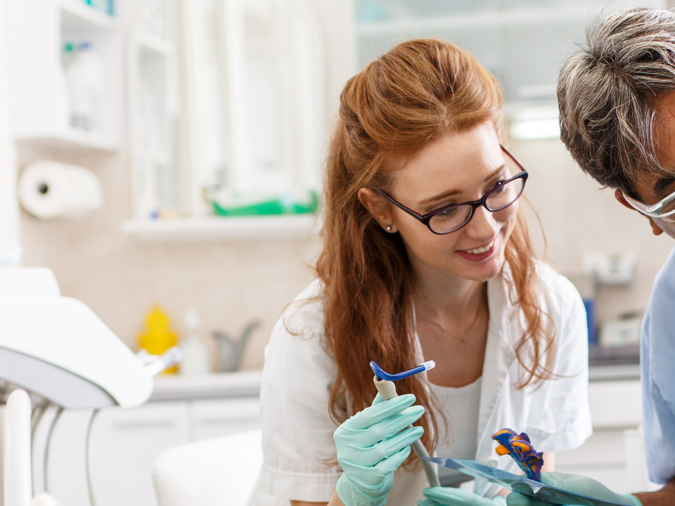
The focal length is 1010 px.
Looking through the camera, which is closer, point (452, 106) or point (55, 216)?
point (452, 106)

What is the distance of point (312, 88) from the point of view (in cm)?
315

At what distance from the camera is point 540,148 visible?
3.10 meters

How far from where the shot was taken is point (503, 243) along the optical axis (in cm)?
128

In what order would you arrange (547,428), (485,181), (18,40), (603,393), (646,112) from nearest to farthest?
(646,112), (485,181), (547,428), (603,393), (18,40)

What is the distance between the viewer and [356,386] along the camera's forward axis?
1.31 m

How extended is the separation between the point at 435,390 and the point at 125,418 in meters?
1.53

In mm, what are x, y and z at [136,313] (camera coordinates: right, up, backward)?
(-624, -192, -3314)

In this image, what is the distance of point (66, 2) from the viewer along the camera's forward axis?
3.00 meters

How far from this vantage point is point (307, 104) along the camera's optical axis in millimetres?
3149

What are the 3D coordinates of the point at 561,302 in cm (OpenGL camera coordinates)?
(33, -7, -145)

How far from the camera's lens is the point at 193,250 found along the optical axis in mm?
3265

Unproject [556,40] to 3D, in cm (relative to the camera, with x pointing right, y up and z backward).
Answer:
(63, 61, -283)

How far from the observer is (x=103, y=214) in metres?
3.33

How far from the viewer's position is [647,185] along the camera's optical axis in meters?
1.06

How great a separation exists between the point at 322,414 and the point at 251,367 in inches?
75.2

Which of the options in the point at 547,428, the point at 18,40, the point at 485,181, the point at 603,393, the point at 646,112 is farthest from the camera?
the point at 18,40

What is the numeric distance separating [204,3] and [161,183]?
22.5 inches

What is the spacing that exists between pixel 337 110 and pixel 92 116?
1.90m

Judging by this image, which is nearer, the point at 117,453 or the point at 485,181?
the point at 485,181

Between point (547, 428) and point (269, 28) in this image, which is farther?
point (269, 28)

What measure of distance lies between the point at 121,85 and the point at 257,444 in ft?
6.24

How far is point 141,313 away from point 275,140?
27.6 inches
